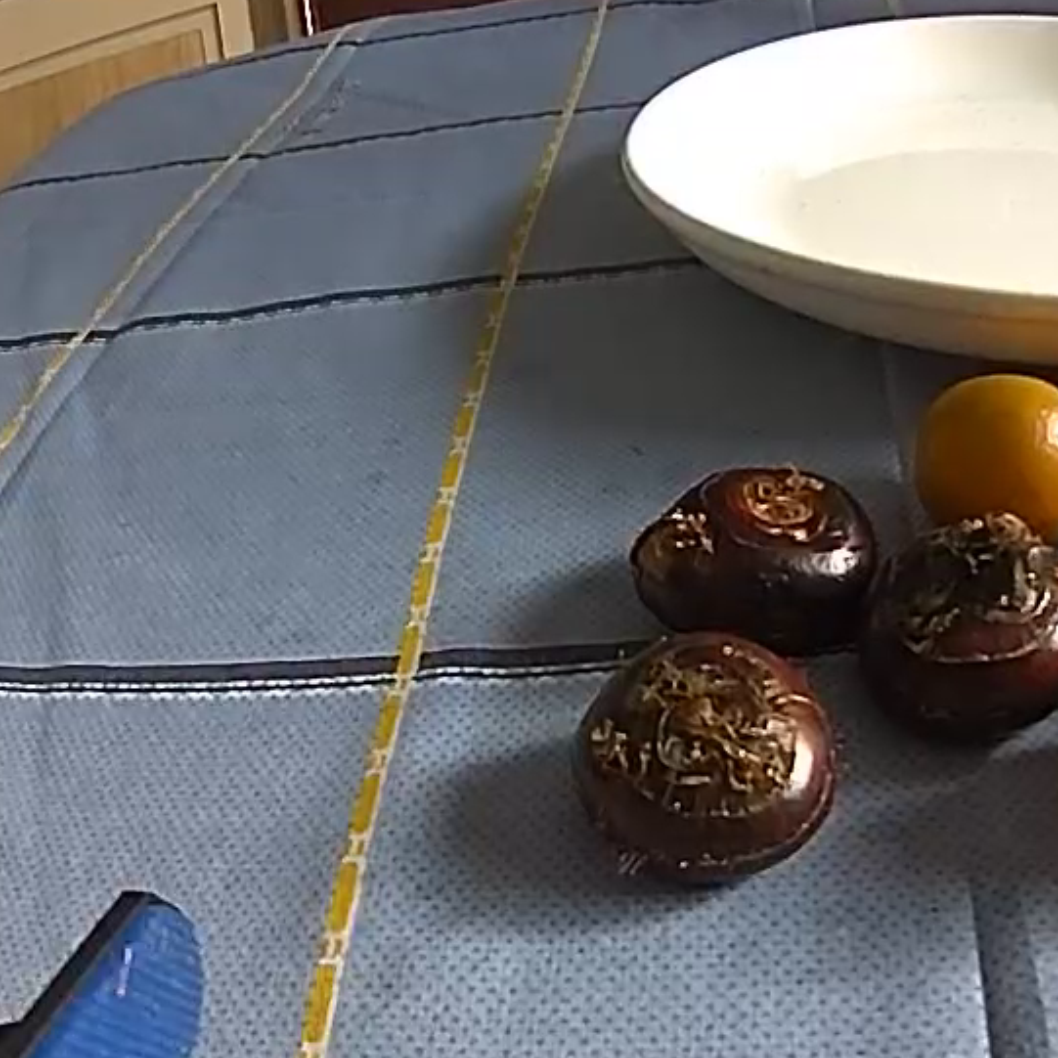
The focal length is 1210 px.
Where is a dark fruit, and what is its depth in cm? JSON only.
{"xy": [703, 751], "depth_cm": 18.3}
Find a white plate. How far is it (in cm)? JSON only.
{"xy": [984, 186], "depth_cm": 37.0}
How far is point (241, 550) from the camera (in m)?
0.274
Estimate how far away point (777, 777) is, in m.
0.181
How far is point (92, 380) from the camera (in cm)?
34.9
